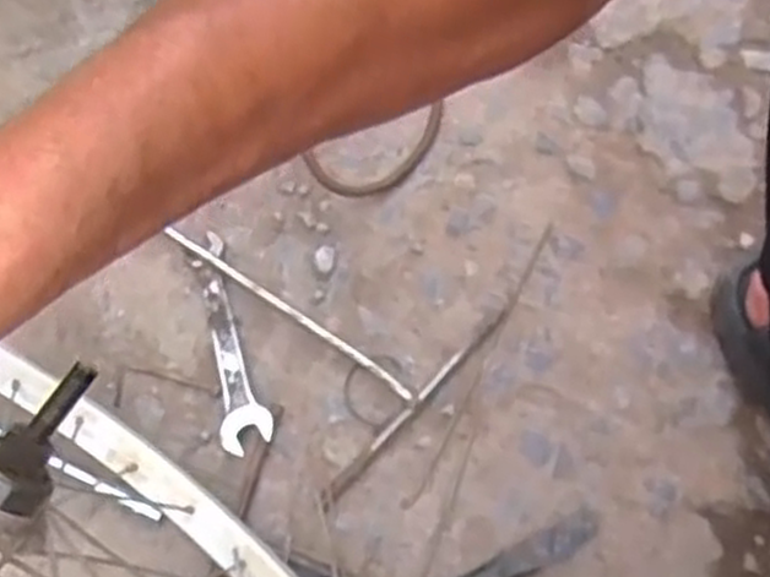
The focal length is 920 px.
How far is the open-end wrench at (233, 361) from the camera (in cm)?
64.1
